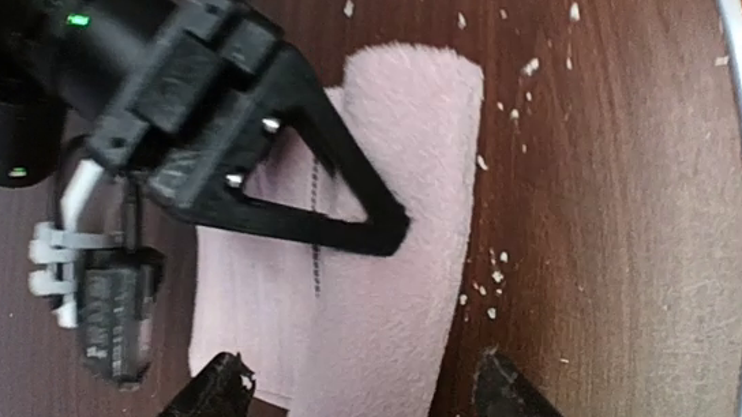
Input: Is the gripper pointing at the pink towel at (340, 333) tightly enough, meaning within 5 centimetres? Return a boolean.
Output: false
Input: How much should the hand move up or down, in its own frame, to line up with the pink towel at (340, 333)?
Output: 6.9 centimetres down
